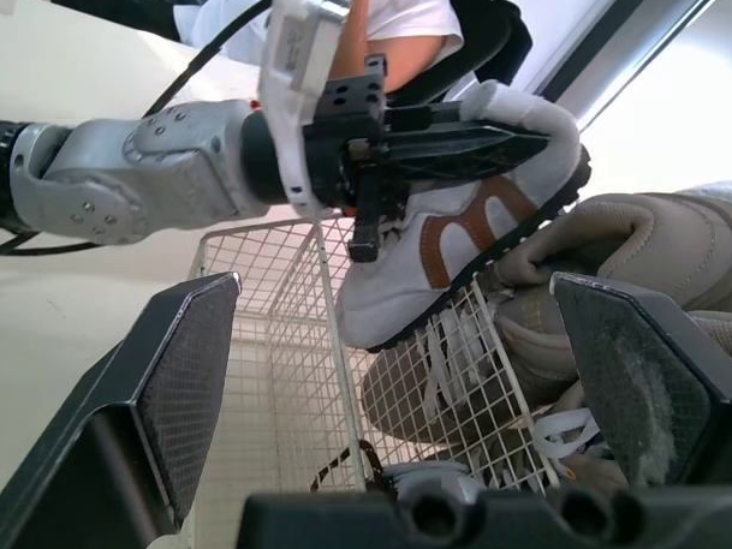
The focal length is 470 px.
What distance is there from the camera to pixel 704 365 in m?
0.063

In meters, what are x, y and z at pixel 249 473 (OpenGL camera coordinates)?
(-0.080, -0.136, -0.316)

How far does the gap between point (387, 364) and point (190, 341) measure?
0.871 feet

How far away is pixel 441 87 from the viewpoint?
0.935 meters

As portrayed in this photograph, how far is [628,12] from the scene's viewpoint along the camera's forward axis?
0.935m

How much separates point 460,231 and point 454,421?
0.383 feet

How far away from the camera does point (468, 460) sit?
0.837 ft

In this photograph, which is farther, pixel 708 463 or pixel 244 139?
pixel 244 139

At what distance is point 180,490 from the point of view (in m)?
0.069

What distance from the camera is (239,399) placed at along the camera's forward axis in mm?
345

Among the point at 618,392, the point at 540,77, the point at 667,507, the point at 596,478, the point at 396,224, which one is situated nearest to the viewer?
the point at 667,507

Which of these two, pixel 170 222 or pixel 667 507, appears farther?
pixel 170 222

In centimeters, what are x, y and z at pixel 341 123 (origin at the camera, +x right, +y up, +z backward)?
(-1.0, 6.3, -19.1)

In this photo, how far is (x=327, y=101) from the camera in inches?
7.86

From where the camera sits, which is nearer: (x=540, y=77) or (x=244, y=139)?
(x=244, y=139)

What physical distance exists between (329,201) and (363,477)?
0.123m

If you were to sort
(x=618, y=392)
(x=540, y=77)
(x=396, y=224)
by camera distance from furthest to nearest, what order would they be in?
1. (x=540, y=77)
2. (x=396, y=224)
3. (x=618, y=392)

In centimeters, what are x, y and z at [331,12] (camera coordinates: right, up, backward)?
(-1.2, 8.9, -15.6)

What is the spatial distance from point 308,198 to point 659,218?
13.8 centimetres

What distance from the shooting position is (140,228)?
238 mm

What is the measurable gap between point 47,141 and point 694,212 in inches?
11.24

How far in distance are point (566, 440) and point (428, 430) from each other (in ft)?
0.421

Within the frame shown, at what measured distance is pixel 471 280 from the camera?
24.0 cm
